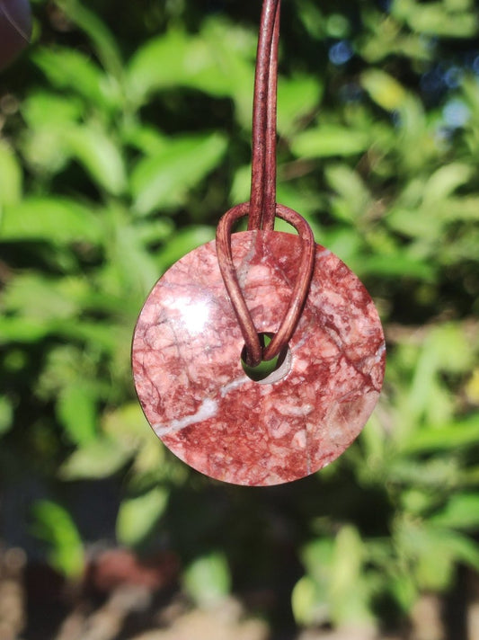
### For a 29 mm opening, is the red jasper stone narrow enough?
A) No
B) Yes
A

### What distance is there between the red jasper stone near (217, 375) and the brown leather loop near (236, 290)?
16 mm

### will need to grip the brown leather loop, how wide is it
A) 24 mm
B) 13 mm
B

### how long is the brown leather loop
25 mm

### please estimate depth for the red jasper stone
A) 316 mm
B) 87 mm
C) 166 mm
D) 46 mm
C

